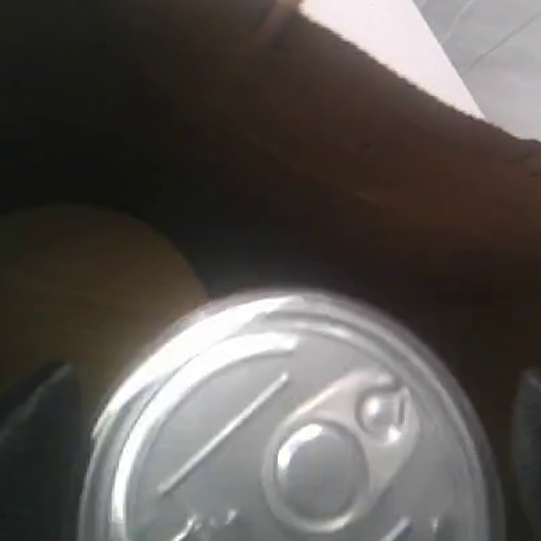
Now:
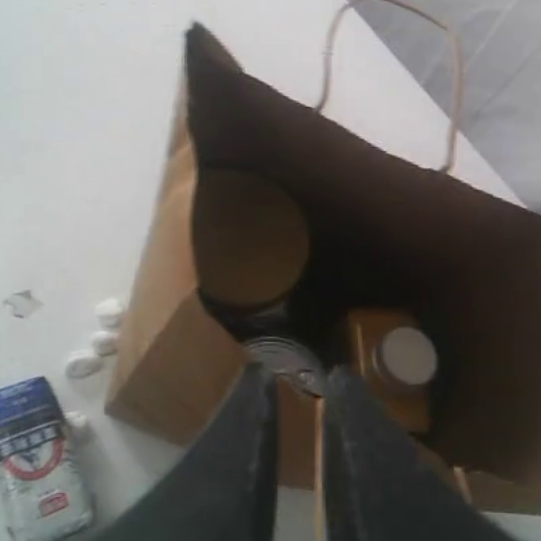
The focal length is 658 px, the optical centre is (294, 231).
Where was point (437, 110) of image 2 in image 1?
[429, 44]
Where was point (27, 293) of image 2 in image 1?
out of view
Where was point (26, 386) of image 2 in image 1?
out of view
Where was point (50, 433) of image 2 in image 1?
out of view
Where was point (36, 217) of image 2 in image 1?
out of view
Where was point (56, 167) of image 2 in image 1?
out of view
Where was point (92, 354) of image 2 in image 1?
out of view
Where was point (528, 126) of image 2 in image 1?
out of view
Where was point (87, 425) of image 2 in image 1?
out of view
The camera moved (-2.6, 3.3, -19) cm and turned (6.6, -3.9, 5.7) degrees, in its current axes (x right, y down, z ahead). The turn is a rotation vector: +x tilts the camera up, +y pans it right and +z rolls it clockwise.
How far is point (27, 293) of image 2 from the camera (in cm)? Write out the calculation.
In image 1: out of view, so can't triangulate
Estimated depth ≈ 50.8 cm
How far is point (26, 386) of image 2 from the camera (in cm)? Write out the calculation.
In image 1: out of view, so can't triangulate
Estimated depth ≈ 43.8 cm
